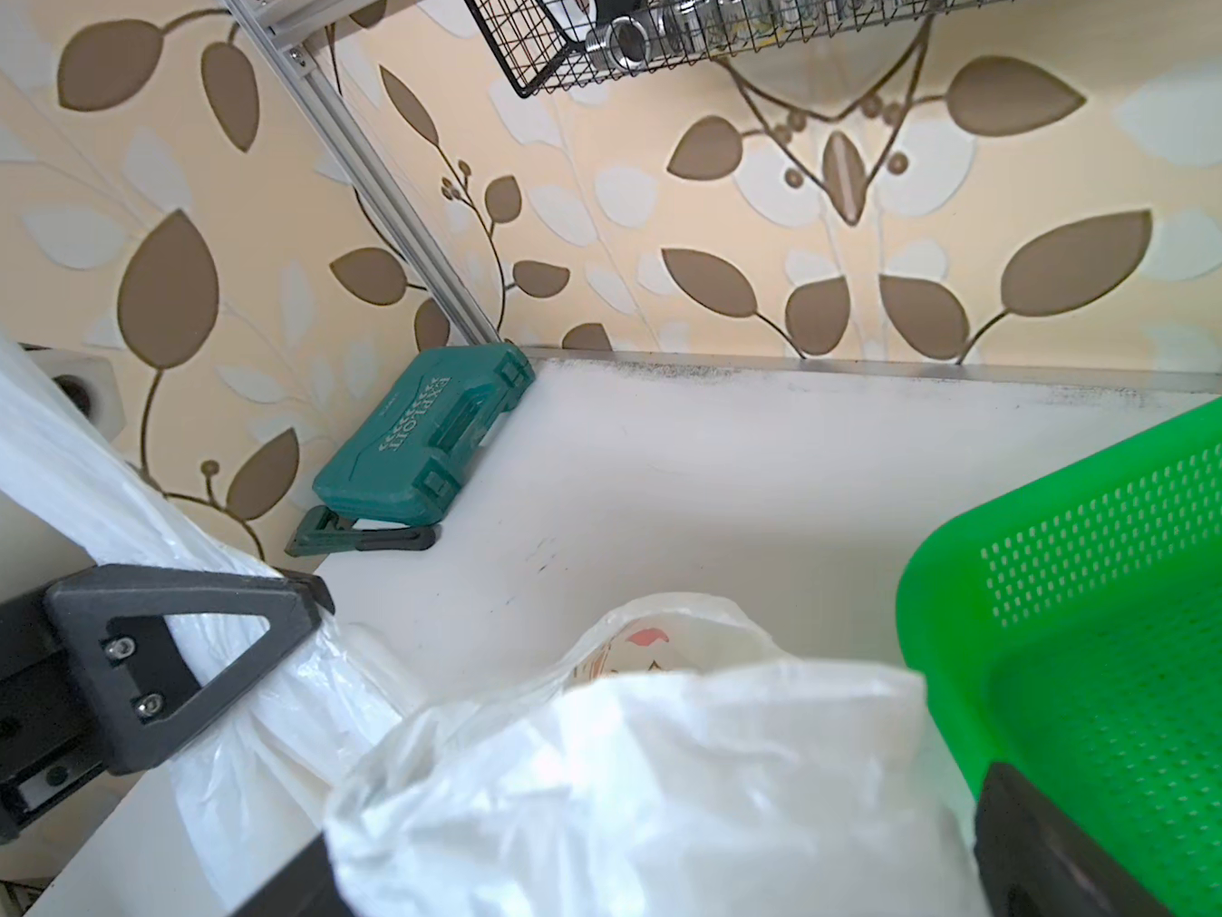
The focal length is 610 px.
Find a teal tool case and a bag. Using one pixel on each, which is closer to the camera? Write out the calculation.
Teal tool case: pixel (393, 476), depth ≈ 69.1 cm
Bag: pixel (557, 900), depth ≈ 7.0 cm
Depths: 7.0 < 69.1
Closer to the camera: bag
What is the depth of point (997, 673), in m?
0.38
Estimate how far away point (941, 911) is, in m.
0.07
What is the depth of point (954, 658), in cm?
35.0
